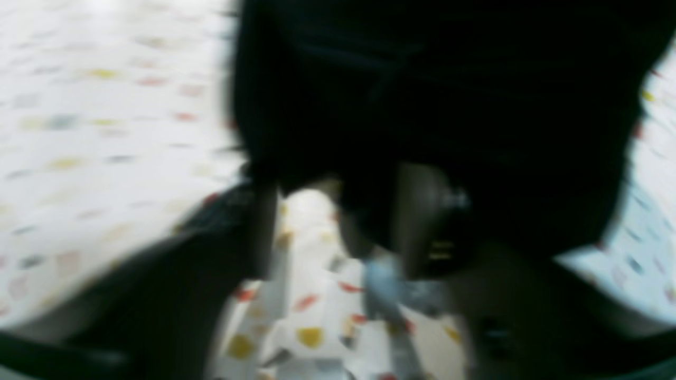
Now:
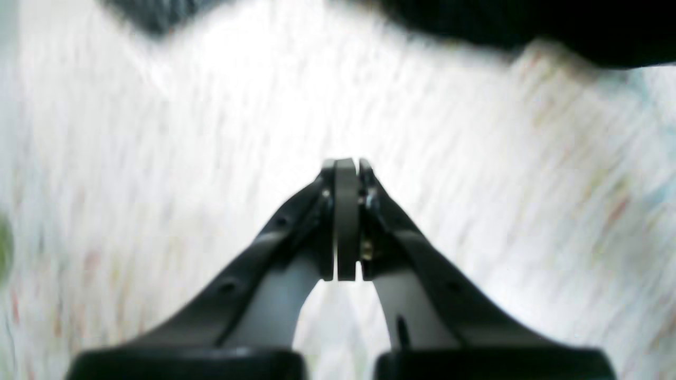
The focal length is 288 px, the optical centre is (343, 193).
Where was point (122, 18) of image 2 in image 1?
out of view
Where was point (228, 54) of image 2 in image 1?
out of view
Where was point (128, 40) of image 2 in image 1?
out of view
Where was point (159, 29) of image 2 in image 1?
out of view
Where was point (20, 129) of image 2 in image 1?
out of view
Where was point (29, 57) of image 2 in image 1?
out of view
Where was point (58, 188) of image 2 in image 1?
out of view
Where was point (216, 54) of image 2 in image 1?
out of view
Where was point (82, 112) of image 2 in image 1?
out of view
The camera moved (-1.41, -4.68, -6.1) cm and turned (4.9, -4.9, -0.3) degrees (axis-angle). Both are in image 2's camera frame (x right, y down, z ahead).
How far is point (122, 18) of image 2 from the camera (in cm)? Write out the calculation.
Match in image 1: out of view, so can't triangulate
Depth by eye ≈ 34.1 cm
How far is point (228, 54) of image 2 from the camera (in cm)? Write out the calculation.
Match in image 1: out of view, so can't triangulate
Depth by eye ≈ 31.0 cm
